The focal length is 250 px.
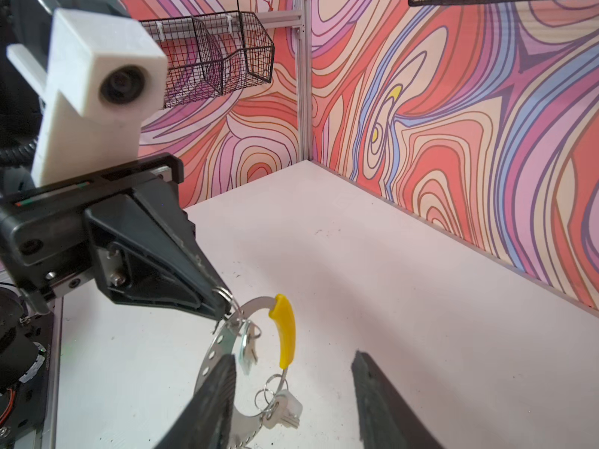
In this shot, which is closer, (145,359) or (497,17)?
(145,359)

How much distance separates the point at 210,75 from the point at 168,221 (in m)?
0.58

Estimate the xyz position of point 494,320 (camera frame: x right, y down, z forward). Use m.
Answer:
(0.304, 0.141, 0.405)

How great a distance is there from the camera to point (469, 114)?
0.48 m

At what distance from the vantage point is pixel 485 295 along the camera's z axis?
440 mm

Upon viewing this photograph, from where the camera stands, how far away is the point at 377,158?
68.3 cm

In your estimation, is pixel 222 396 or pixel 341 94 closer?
pixel 222 396

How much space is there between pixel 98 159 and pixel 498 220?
0.62 meters

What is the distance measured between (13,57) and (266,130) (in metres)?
0.72

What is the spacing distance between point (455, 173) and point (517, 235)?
154 millimetres

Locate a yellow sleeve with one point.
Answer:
(283, 334)

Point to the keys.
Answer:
(287, 410)

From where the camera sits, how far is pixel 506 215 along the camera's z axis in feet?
1.61

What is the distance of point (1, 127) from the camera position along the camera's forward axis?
5.33 inches

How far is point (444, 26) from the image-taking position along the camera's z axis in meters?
0.47

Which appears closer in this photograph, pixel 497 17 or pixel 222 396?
pixel 222 396

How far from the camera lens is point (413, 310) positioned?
16.64 inches

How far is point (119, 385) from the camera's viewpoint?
34.8cm

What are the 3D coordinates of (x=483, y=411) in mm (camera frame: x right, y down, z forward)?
(224, 213, 316)
